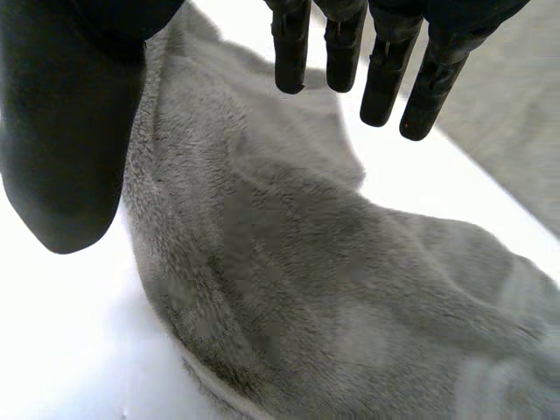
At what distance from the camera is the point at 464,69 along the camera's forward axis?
0.600 meters

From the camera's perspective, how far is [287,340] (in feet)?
0.722

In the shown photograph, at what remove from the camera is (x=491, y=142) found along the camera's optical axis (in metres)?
0.579

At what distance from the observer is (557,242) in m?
0.512

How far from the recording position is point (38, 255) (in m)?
0.305

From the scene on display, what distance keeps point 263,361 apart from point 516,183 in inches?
21.55

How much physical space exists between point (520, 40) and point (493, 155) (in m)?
0.179

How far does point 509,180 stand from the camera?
0.565m

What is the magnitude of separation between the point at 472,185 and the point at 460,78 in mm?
215

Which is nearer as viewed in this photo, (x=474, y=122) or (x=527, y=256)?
(x=527, y=256)

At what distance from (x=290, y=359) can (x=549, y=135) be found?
1.797 feet

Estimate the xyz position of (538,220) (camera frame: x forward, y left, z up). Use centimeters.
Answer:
(53.9, -41.3, -2.2)

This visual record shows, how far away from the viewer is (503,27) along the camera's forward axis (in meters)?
0.549

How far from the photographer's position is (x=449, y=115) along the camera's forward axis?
62.7cm

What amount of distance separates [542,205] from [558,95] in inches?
6.47

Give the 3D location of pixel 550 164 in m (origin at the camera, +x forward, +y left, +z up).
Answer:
(0.521, -0.418, 0.066)

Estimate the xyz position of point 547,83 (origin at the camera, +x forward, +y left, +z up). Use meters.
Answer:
(0.515, -0.408, 0.186)

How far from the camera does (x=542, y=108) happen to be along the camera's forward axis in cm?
52.1

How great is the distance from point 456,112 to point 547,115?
13.6cm
